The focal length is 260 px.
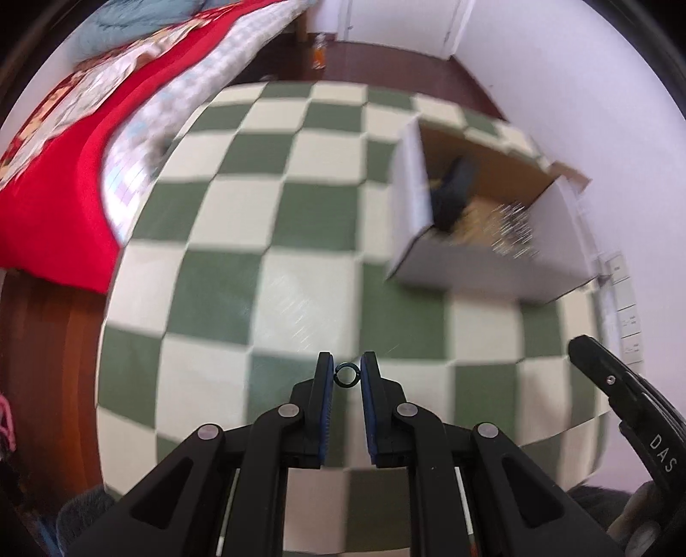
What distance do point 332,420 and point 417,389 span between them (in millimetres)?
67

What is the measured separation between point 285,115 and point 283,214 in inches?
6.47

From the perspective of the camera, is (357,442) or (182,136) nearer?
(357,442)

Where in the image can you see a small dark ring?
(346, 375)

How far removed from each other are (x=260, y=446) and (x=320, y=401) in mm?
30

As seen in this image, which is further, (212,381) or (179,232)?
(179,232)

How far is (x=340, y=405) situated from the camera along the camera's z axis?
0.173 meters

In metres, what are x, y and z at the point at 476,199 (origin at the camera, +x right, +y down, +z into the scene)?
(0.143, -0.100, 0.251)

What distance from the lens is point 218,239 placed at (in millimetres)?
206

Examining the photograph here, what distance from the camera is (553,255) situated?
212mm

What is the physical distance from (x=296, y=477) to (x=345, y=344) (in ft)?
0.350

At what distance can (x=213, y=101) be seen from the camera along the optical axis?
0.930 feet

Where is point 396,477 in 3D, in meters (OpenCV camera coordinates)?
(0.038, 0.139, 0.156)

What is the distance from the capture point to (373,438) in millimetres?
73

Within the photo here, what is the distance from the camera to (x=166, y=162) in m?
0.233

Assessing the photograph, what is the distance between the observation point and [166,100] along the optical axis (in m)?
0.268

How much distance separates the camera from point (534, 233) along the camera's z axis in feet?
0.795

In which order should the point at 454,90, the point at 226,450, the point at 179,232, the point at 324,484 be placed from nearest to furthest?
1. the point at 226,450
2. the point at 324,484
3. the point at 179,232
4. the point at 454,90
